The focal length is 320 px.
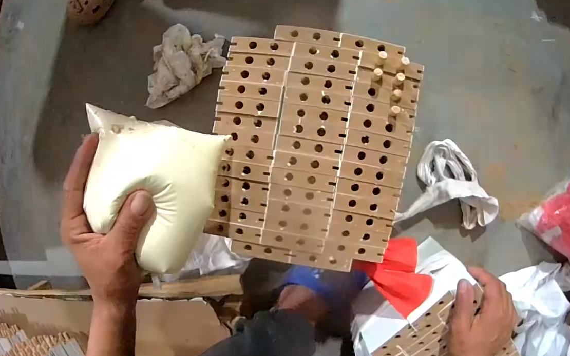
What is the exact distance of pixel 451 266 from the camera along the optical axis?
1.207 feet

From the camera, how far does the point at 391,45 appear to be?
268 millimetres

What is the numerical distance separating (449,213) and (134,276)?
0.455 m

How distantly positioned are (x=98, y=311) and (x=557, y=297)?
26.96 inches

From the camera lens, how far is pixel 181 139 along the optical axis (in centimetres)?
21.9

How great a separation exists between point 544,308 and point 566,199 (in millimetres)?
201

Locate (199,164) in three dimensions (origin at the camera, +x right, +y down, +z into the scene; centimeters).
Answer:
(-6.3, -1.1, 22.6)

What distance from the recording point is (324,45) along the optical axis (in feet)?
0.897

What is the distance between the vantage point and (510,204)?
0.449 m

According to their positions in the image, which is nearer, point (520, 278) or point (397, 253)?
point (397, 253)

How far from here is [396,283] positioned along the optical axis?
1.072ft

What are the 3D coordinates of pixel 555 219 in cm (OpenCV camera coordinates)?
(44.7, 4.5, 37.7)

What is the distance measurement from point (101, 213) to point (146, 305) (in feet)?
0.957

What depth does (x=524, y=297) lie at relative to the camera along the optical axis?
401mm

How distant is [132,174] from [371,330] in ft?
1.098

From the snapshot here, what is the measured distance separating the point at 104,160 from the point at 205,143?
7.8 cm

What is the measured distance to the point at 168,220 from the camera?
216mm

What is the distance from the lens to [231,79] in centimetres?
28.6

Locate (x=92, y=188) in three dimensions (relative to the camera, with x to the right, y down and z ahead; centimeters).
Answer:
(-13.7, 0.2, 19.6)
